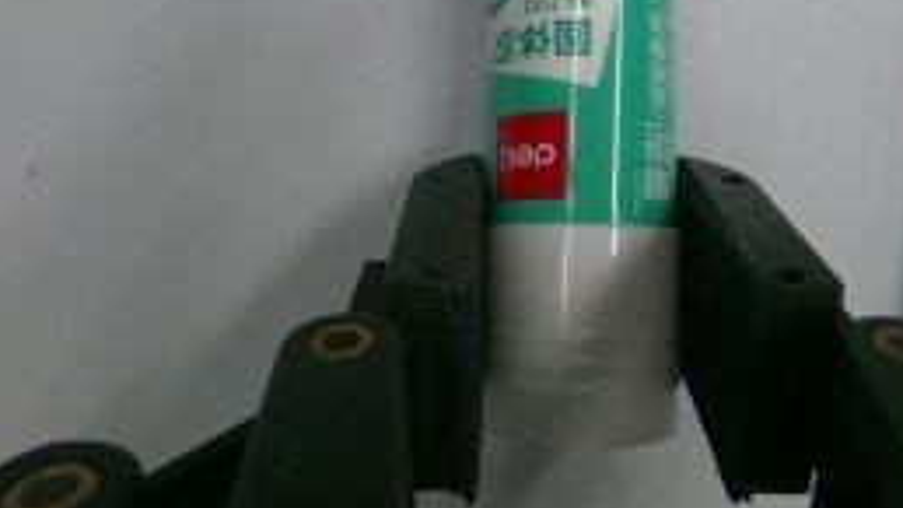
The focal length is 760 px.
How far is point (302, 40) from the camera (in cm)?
11.7
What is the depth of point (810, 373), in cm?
7.2
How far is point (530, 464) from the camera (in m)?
0.114
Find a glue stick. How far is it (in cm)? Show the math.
Pixel: (579, 169)
Edges: (491, 99), (670, 99)
Size in the image = 670 - 491 = 179 px
True size ≈ 2.0 cm
Depth = focal length * true size / size in the image = 760 * 2.0 / 179 = 8.5 cm
